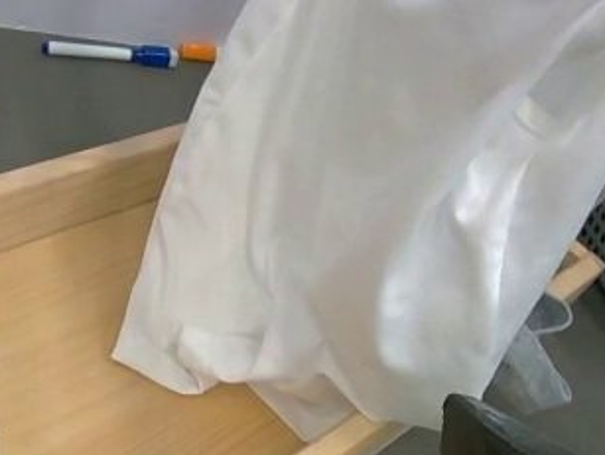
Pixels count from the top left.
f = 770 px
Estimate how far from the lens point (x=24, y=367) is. ~15.2 in
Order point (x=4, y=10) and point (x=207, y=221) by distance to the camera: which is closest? point (x=207, y=221)
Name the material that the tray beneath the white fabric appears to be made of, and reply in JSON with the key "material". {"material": "wood"}
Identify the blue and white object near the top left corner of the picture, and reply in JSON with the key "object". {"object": "marker"}
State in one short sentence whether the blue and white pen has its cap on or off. The pen has its cap on.
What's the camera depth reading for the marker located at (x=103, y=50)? ~24.3 in
